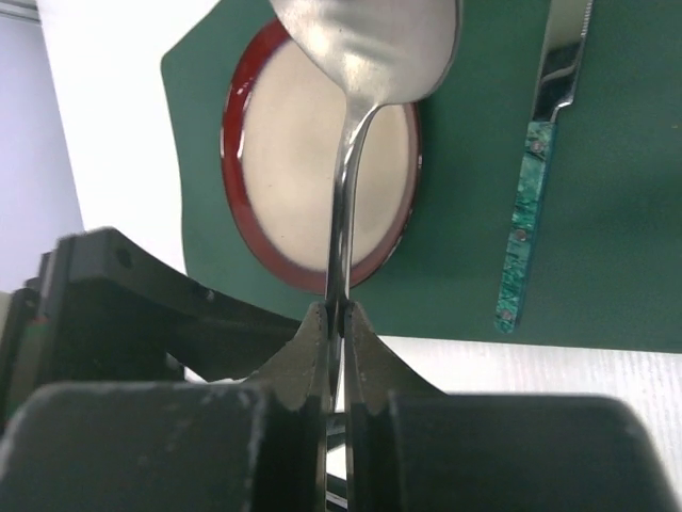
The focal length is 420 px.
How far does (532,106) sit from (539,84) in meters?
0.010

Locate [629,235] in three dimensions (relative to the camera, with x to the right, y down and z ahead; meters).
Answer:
(0.136, -0.013, 0.194)

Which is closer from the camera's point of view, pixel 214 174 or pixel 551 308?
pixel 551 308

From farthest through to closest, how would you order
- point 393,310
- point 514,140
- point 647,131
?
point 393,310
point 514,140
point 647,131

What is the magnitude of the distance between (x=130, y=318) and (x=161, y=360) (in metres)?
0.023

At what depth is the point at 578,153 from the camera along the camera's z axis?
0.664 ft

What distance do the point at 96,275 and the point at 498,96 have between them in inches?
8.19

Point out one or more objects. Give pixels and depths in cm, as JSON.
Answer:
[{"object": "knife", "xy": [526, 223], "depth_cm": 21.8}, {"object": "plate", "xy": [288, 160], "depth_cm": 32.7}, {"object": "spoon", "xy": [342, 203], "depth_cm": 11.5}]

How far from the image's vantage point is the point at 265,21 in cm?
33.0

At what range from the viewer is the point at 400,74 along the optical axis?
91 millimetres

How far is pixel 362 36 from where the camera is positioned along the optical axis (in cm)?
9.0

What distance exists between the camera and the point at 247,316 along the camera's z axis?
6.65 inches

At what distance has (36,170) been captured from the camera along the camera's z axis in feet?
2.426

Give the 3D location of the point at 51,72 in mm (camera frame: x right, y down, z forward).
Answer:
(-490, -320, 694)

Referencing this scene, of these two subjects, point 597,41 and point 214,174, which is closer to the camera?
point 597,41

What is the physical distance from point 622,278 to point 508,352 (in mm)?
75

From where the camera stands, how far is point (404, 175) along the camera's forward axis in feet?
0.849

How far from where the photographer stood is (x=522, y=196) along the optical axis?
217 mm
